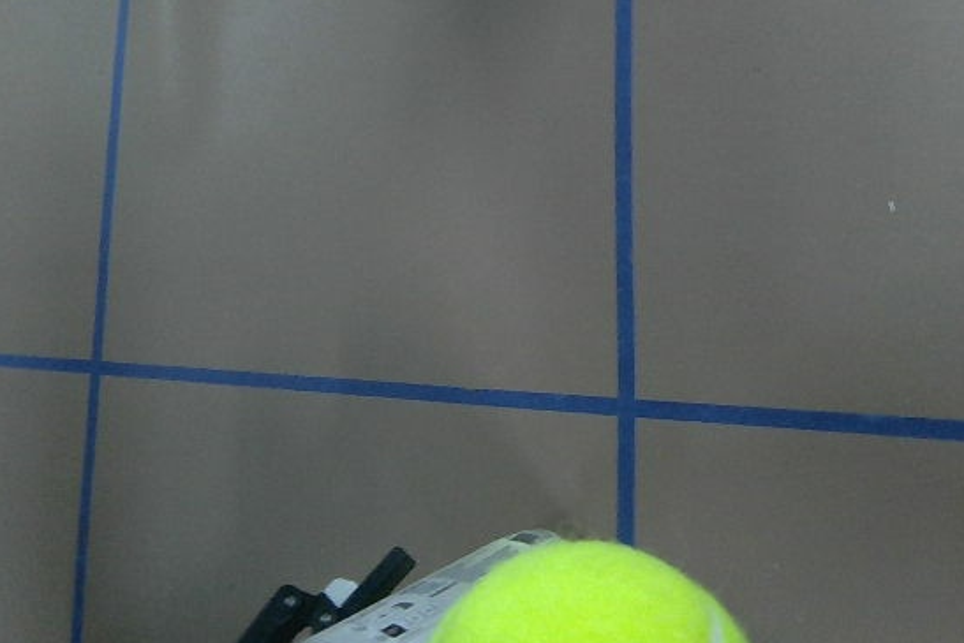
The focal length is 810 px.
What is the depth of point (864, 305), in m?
0.41
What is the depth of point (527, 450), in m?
0.47
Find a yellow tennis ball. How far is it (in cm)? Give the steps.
Pixel: (566, 605)
Opposite edges: (453, 606), (719, 606)
Apparent size = 719 - 453 = 266 px
Physical size: about 5.3 cm
Distance from the camera = focal length * physical size / apparent size = 810 * 5.3 / 266 = 16.1 cm
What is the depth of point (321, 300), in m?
0.53
